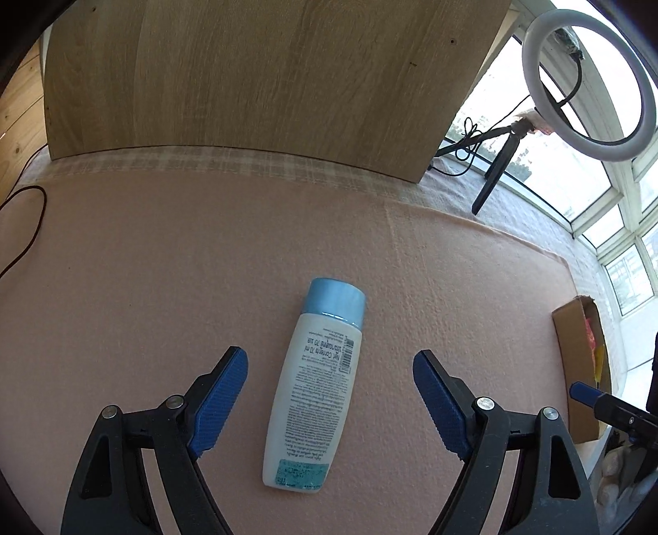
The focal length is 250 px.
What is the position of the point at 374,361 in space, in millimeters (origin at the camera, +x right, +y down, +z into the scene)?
(33, 62, 185)

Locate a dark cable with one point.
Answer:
[44, 207]

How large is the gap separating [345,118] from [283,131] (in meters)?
0.070

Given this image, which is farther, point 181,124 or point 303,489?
point 181,124

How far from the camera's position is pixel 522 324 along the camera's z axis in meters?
0.272

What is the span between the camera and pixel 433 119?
24.5 centimetres

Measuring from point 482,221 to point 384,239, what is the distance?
224 mm

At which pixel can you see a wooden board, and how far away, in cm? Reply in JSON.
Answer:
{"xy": [267, 74], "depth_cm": 18.5}

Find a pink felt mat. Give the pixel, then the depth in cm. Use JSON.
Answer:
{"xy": [165, 268], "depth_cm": 16.5}

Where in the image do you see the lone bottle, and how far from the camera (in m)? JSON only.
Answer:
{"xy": [315, 391], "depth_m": 0.137}

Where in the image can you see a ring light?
[589,78]

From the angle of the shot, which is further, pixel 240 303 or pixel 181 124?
pixel 181 124

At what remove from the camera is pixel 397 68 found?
0.192 meters

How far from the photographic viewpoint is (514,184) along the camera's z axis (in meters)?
0.502

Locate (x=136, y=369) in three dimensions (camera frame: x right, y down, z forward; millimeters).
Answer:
(-131, 60, 126)

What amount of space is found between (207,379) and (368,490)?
0.481 ft

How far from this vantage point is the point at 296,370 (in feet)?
0.464

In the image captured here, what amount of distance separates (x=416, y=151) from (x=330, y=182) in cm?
12.4

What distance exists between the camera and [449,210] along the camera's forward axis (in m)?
0.325

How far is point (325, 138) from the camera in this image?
0.844 ft

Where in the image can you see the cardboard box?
(576,371)

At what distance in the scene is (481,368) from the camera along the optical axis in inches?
8.48

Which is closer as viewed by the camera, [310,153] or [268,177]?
[268,177]
